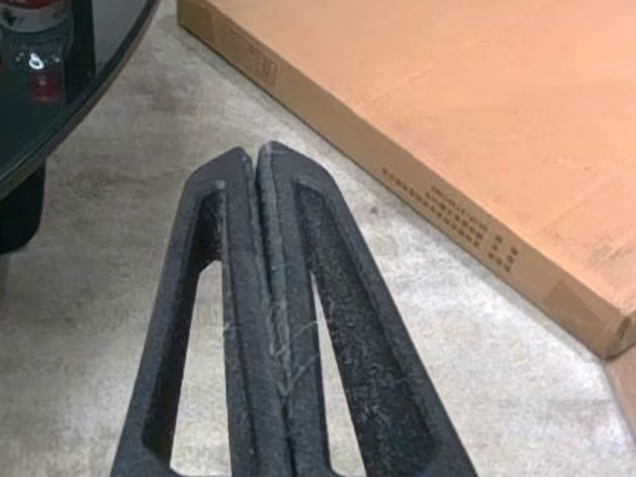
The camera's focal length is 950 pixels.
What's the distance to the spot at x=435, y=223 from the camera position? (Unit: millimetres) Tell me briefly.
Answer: The camera is 1080 mm from the spot at x=435, y=223.
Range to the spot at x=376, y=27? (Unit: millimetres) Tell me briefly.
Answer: The spot at x=376, y=27 sits about 1203 mm away.
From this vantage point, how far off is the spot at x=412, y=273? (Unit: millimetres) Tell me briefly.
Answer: About 1041 mm.
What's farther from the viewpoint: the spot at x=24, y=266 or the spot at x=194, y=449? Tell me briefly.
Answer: The spot at x=24, y=266 is the more distant one.
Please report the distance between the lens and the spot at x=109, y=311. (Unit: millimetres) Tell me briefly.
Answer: Close to 958 mm.
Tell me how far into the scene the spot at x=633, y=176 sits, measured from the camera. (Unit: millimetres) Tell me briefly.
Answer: The depth is 1076 mm.
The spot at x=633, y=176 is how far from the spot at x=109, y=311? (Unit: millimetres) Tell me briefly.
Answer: Close to 583 mm.
